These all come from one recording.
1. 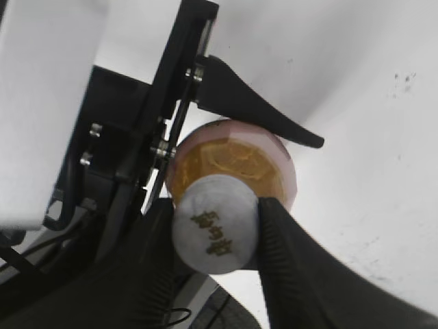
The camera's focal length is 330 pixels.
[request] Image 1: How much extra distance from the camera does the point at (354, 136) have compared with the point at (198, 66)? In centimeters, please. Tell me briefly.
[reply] By about 14.8 centimeters.
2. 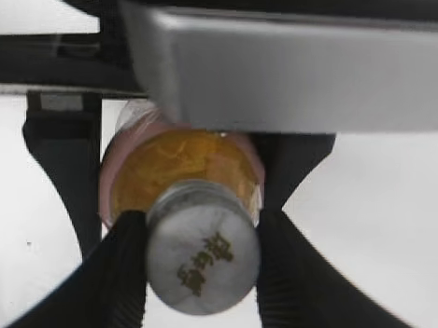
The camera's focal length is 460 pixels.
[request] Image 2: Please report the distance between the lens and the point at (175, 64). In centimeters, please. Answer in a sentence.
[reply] The depth is 7.8 centimeters.
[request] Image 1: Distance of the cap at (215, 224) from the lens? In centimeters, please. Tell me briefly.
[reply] Looks like 10.5 centimeters.
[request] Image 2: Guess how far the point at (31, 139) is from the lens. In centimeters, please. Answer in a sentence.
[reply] I'd say 15.0 centimeters.
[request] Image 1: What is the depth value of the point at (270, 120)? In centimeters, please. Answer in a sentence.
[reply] It's roughly 16.8 centimeters from the lens.
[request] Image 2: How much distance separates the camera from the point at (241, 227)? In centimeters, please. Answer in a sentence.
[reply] The point at (241, 227) sits about 11.1 centimeters away.
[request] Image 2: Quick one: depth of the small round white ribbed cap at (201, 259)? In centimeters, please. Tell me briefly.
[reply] Somewhere near 11.1 centimeters.
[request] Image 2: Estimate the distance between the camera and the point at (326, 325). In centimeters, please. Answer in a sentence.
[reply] It's 7.1 centimeters away.
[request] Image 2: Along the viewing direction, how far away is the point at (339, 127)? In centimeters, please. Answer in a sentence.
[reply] The depth is 9.5 centimeters.
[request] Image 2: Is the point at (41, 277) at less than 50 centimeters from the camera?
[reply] Yes
